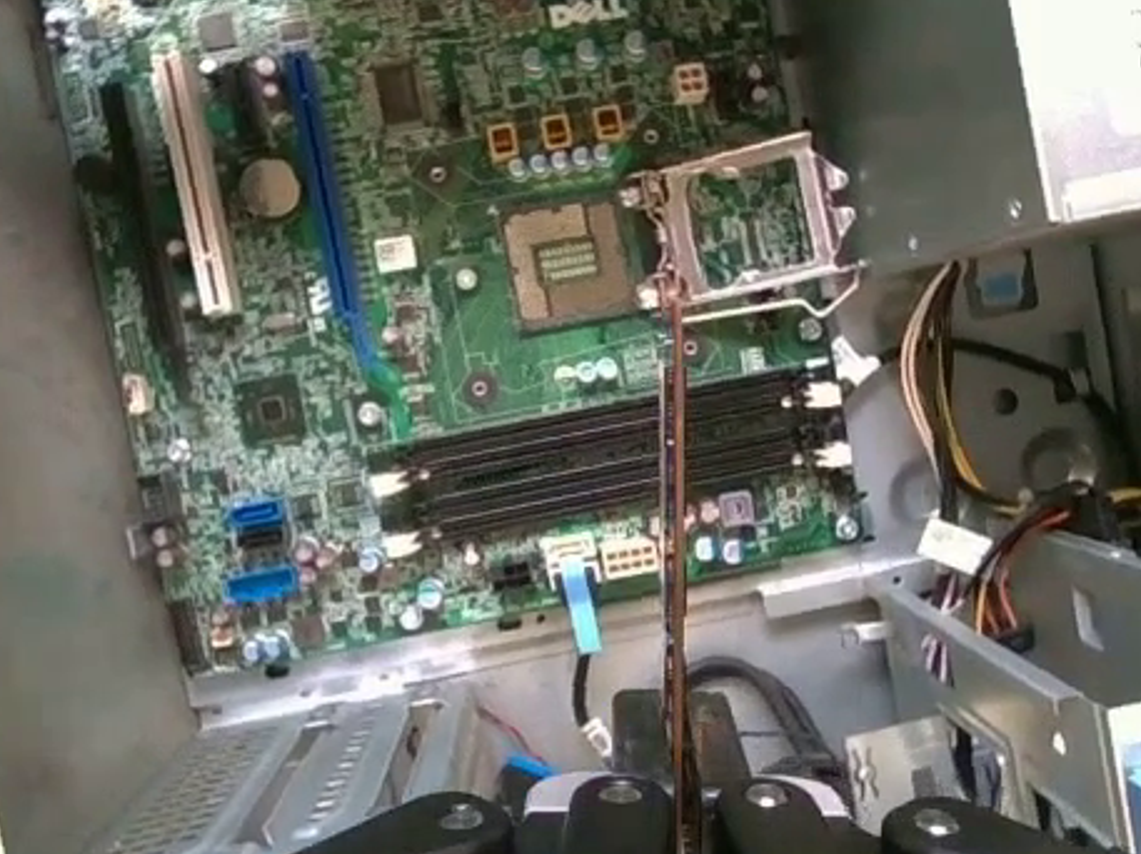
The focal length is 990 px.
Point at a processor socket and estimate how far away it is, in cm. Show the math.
Location: (565, 255)
Endpoints: (560, 205), (579, 321)
Size in pixels = sqrt((579 - 560)^2 + (321 - 205)^2) = 118 px
Actual size: about 4.0 cm
Depth = focal length * actual size / size in pixels = 990 * 4.0 / 118 = 33.6 cm
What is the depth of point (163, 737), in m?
0.322
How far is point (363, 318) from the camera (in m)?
0.335
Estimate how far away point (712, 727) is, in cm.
15.0
